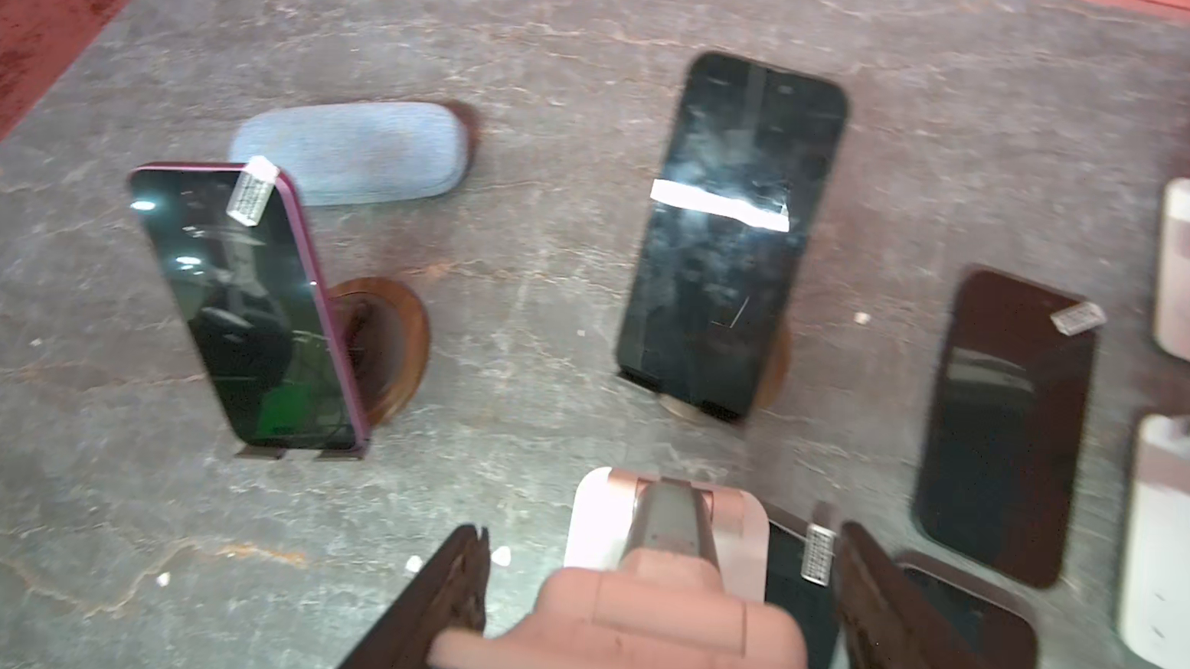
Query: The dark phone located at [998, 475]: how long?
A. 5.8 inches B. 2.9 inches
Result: A
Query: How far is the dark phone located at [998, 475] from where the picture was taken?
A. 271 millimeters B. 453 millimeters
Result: A
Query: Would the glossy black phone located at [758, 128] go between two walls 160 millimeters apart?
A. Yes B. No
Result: A
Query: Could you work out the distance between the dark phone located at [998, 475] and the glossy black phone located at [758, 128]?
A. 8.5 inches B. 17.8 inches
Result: A
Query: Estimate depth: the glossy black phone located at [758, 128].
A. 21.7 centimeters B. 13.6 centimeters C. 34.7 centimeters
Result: A
